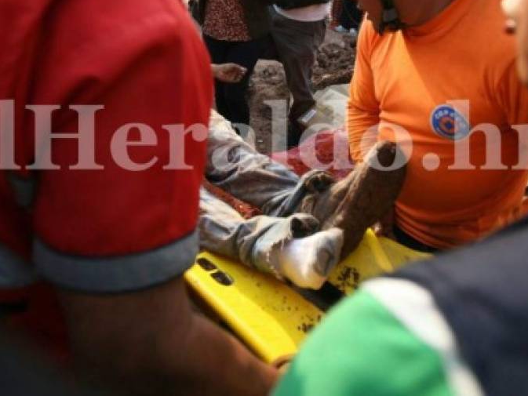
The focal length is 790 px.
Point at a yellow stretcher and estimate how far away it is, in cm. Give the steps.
Pixel: (282, 302)
Edge pixels: (204, 310), (425, 255)
Apparent span = sqrt((425 - 204)^2 + (310 - 255)^2) = 228 px
Real span ≈ 48.5 cm
Distance = focal length * real span / apparent span = 790 * 48.5 / 228 = 168.0 cm
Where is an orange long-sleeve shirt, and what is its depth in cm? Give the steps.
Pixel: (448, 125)
Edge pixels: (431, 21), (483, 233)
Apparent span = sqrt((483 - 431)^2 + (233 - 21)^2) = 218 px
Real span ≈ 46.6 cm
Distance = focal length * real span / apparent span = 790 * 46.6 / 218 = 168.9 cm
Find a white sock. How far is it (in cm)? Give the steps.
Pixel: (311, 258)
Edge pixels: (284, 276), (344, 234)
Apparent span = sqrt((344 - 284)^2 + (276 - 234)^2) = 73 px
Real span ≈ 15.0 cm
Distance = focal length * real span / apparent span = 790 * 15.0 / 73 = 162.3 cm
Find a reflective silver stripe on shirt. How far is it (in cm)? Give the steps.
Pixel: (117, 267)
Edge pixels: (41, 272), (193, 261)
Apparent span = sqrt((193 - 41)^2 + (272 - 261)^2) = 152 px
Real span ≈ 18.5 cm
Distance = focal length * real span / apparent span = 790 * 18.5 / 152 = 96.2 cm
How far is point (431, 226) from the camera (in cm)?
178.8
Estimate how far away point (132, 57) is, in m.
0.918
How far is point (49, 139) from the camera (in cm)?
94.2
